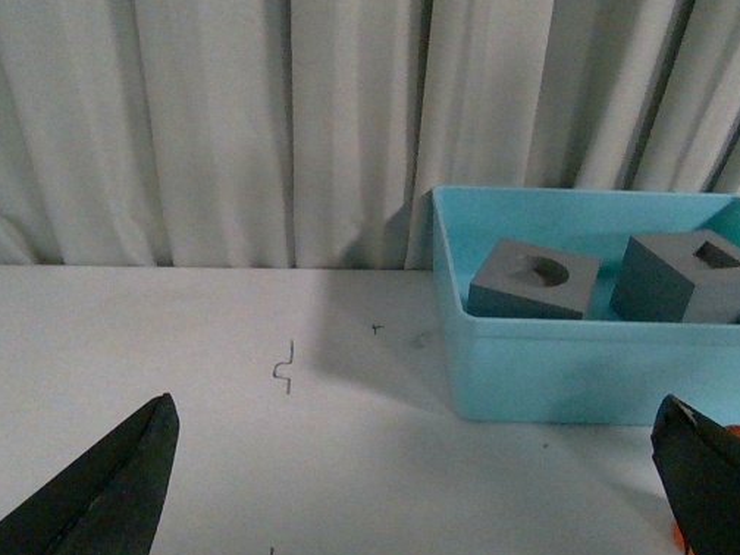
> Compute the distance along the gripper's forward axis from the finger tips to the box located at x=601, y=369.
The box located at x=601, y=369 is 10.1 inches ahead.
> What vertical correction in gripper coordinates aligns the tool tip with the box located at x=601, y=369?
Shift 7.9 inches down.
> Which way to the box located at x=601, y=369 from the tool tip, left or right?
For the box located at x=601, y=369, it's right.
